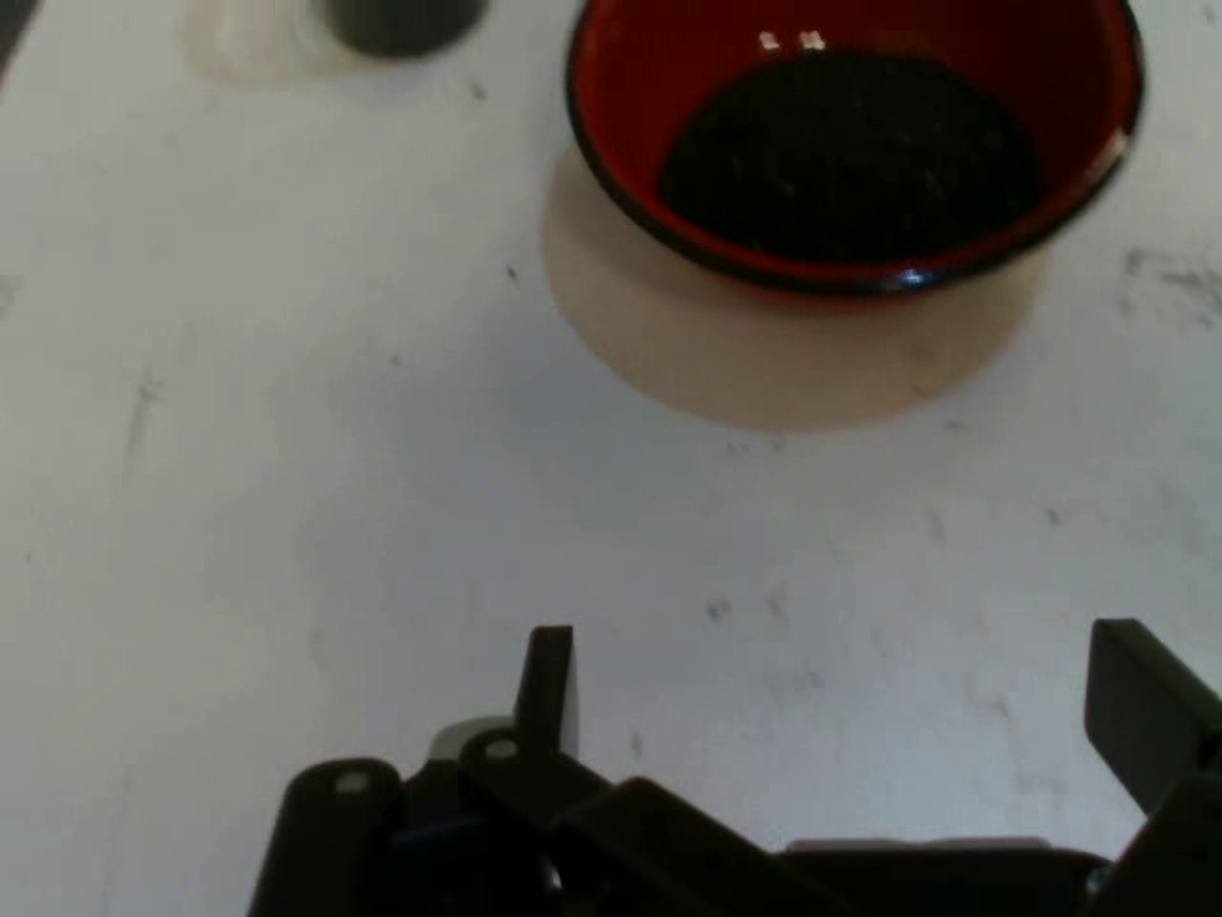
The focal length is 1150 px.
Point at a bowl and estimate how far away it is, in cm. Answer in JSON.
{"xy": [860, 134], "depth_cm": 36.8}
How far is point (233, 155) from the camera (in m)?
0.402
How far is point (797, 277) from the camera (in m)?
0.294
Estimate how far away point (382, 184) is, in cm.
39.0
